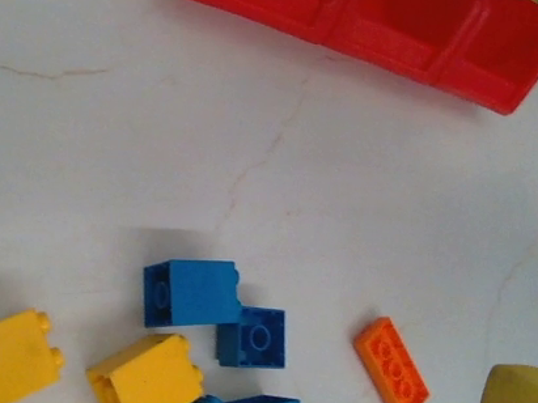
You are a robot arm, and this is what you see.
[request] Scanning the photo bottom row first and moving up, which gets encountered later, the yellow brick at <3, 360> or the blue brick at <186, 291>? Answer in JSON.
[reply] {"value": "the blue brick"}
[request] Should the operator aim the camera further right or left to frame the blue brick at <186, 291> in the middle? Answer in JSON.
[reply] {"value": "left"}
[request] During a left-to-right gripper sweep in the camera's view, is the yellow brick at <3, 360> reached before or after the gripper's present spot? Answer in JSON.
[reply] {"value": "before"}
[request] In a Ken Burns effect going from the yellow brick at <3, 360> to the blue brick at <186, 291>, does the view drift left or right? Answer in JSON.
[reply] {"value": "right"}
